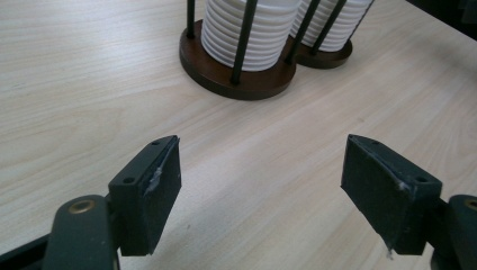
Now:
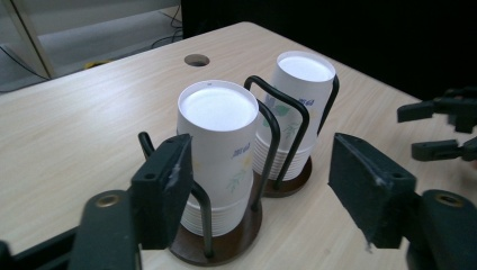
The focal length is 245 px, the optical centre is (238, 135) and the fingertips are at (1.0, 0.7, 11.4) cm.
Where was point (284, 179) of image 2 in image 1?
[320, 48]
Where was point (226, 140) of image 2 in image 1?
out of view
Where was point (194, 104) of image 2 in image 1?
out of view
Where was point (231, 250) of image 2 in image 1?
[259, 84]
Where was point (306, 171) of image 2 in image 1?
[346, 50]
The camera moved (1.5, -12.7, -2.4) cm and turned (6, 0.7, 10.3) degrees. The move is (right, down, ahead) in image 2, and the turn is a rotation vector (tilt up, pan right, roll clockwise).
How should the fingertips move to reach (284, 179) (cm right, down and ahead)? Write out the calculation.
Same point in image 1: (320, 48)
Lens distortion: small
Without the rotation = (320, 48) rotated by (-6, -0.7, -10.3) degrees = (300, 64)
Disparity in y = 64 - 179 = -115 px
Pixels from centre = 64 - 135 = -71 px
Depth = (focal length * move down - pixels from centre * move ahead) / disparity = (245 * (-12.7) - (-71) * (-2.4)) / (-115) = (-3111.5 - 170.4) / (-115) = -3281.9 / (-115) = 28.5 cm
Right of the camera = (x - centre x) * depth / focal length = (284 - 238) * 28.5 / 245 = 5.4 cm
Down from the camera = (y - centre y) * depth / focal length = (179 - 135) * 28.5 / 245 = 5.1 cm
Offset = (right, down, depth) - fingertips = (5.4, 5.1, 28.5) - (1.0, 0.7, 11.4) = (4.4, 4.4, 17.1) cm
Between the fingers? no
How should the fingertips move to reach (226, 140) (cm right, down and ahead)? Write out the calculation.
Same point in image 1: out of view, so can't triangulate
Estimated depth ≈ 14.9 cm
Right of the camera = (x - centre x) * depth / focal length = (226 - 238) * 14.9 / 245 = -0.7 cm
Down from the camera = (y - centre y) * depth / focal length = (140 - 135) * 14.9 / 245 = 0.3 cm
Offset = (right, down, depth) - fingertips = (-0.7, 0.3, 14.9) - (1.0, 0.7, 11.4) = (-1.7, -0.4, 3.5) cm
Between the fingers? no
